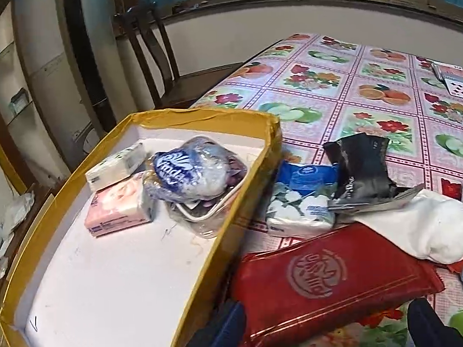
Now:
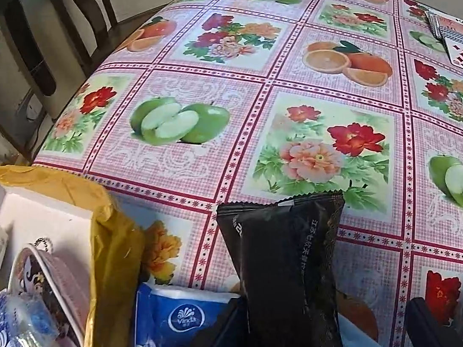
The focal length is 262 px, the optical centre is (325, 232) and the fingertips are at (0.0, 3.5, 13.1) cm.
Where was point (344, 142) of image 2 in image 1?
[386, 127]
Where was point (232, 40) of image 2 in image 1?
[312, 80]
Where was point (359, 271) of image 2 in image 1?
[401, 174]
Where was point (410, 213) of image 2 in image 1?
[426, 155]
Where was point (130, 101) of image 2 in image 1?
[255, 102]
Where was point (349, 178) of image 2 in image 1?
[391, 140]
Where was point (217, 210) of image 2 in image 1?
[323, 146]
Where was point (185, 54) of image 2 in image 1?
[285, 84]
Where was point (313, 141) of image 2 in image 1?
[370, 126]
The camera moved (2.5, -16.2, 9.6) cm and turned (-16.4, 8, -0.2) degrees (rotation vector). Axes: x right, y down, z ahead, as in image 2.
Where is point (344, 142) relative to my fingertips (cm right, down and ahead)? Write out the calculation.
Same point in image 1: (386, 127)
Lens distortion: too large to triangulate
Estimated depth ≈ 18.4 cm
Right of the camera ≈ 1.4 cm
Down from the camera ≈ -6.6 cm
Offset = (right, down, depth) − fingertips = (1.4, -6.6, 18.4) − (0.0, 3.5, 13.1) = (1.4, -10.1, 5.3) cm
Between the fingers? no
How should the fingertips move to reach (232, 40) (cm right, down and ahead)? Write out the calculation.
Same point in image 1: (312, 80)
Lens distortion: too large to triangulate
Estimated depth ≈ 20.2 cm
Right of the camera ≈ -9.6 cm
Down from the camera ≈ -19.7 cm
Offset = (right, down, depth) − fingertips = (-9.6, -19.7, 20.2) − (0.0, 3.5, 13.1) = (-9.6, -23.2, 7.1) cm
Between the fingers? no
